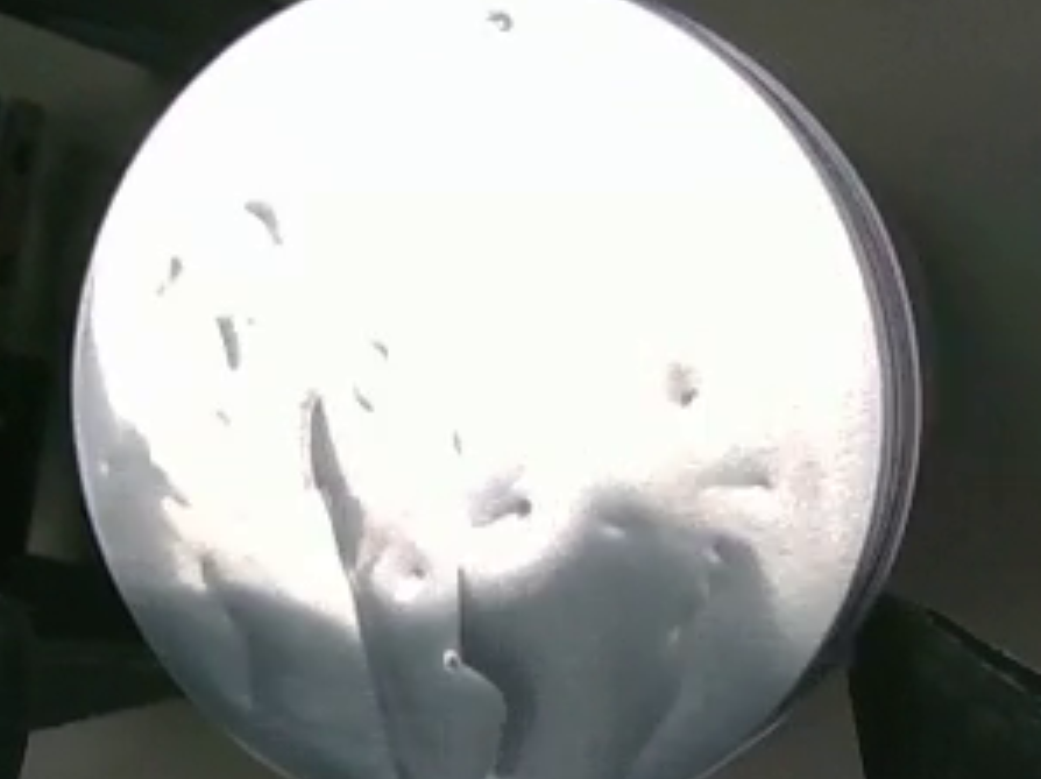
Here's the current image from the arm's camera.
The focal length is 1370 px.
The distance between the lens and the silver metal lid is 5.1 in.
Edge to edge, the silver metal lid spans 3.3 in.
